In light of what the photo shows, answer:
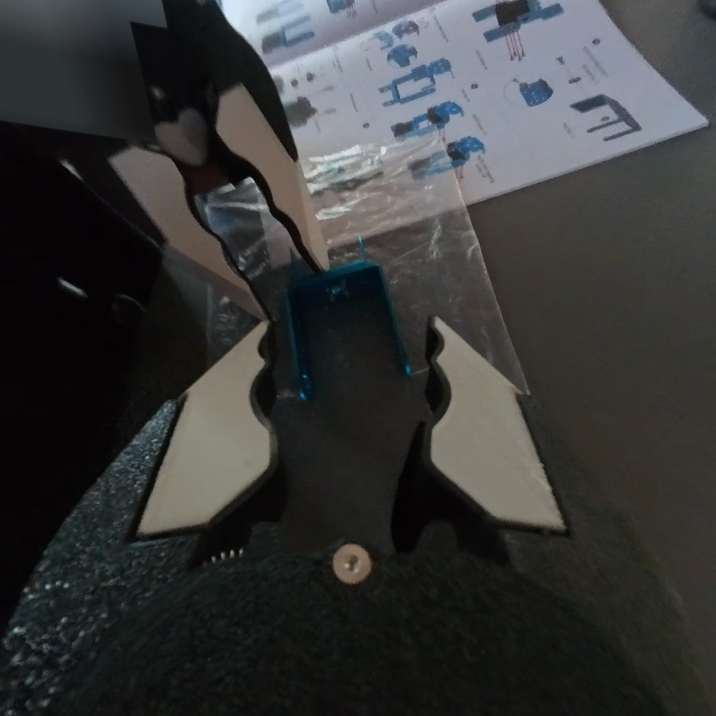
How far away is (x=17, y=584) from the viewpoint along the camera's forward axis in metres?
0.162

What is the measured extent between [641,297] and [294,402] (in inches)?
7.71

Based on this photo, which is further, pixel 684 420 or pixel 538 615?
pixel 684 420

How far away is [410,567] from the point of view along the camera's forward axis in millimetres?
52

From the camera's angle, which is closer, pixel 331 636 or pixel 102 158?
pixel 331 636

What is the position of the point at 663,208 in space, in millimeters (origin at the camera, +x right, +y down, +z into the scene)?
(176, -86, 190)

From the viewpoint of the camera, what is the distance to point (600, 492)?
0.219ft

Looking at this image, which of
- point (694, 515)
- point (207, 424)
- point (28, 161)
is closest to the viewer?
point (207, 424)

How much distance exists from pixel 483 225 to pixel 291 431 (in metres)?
0.171

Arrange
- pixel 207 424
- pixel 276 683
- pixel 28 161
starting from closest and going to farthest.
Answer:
pixel 276 683 < pixel 207 424 < pixel 28 161

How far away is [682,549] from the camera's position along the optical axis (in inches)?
5.49

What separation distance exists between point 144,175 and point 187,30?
0.064 meters

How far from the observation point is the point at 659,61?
0.225 metres

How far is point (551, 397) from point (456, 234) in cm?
11.1

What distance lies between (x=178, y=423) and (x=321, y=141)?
251mm

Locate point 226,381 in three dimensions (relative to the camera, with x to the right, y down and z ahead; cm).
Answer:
(-3.8, 0.7, 9.6)

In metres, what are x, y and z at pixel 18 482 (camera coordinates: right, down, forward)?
(-0.168, 0.061, 0.162)

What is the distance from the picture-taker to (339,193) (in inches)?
9.17

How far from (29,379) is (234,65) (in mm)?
185

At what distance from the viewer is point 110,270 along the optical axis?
0.710 feet

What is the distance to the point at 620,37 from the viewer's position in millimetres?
236

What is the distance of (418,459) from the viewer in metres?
0.167

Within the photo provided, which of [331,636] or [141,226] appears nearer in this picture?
[331,636]
